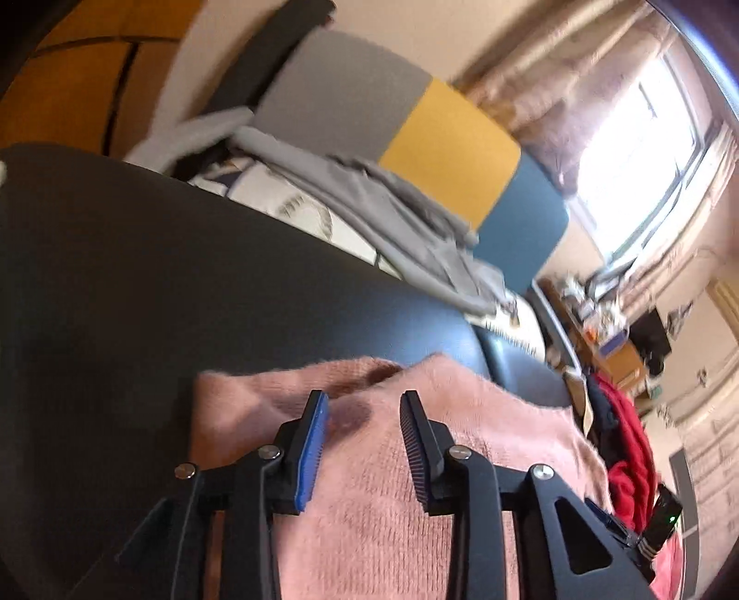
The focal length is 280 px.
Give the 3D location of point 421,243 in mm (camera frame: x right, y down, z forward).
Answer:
(136, -185, 637)

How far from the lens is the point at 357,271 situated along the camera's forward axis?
311 millimetres

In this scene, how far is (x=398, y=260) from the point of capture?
0.580 m

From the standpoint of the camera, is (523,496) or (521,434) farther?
(521,434)

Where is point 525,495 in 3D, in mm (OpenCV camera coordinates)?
(47, 49, 62)

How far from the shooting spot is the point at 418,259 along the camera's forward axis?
613mm

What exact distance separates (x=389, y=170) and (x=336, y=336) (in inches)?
25.39

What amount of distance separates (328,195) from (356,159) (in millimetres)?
187

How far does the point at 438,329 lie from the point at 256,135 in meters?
0.573

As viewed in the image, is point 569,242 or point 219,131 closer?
point 219,131

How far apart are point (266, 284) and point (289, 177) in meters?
0.408

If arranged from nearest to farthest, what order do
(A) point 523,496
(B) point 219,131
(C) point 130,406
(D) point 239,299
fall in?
1. (A) point 523,496
2. (C) point 130,406
3. (D) point 239,299
4. (B) point 219,131

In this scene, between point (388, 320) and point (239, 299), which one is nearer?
point (239, 299)

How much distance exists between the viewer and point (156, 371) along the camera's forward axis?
133mm

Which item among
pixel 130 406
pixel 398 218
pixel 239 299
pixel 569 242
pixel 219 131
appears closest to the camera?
pixel 130 406

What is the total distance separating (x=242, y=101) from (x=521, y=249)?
3.384ft

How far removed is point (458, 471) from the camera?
2.79 inches

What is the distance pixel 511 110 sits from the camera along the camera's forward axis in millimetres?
668

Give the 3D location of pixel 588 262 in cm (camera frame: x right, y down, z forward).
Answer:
(130.6, -35.3, 124.9)

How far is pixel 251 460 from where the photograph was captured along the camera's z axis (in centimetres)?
7.3

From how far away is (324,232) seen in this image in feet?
1.664

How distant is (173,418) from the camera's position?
0.124m

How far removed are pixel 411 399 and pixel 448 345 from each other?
8.71 inches
